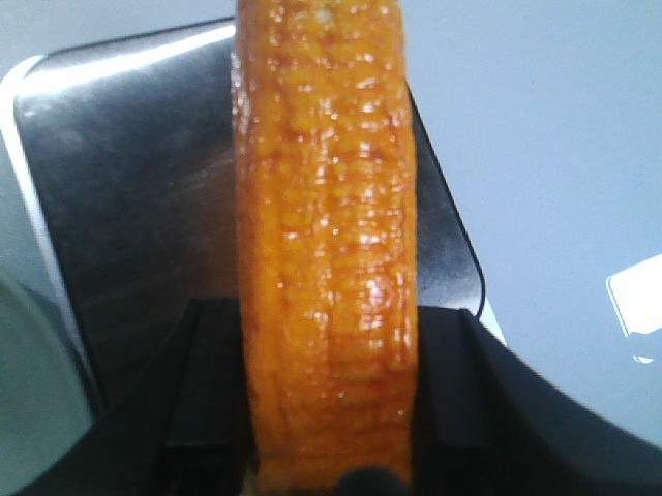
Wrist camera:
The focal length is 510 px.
The photo places the spot at (x=150, y=409) at a depth of 0.080 metres.
The photo places the spot at (x=222, y=57) at a depth of 0.177 metres.
The photo places the spot at (x=644, y=112) at a depth of 0.280 metres.
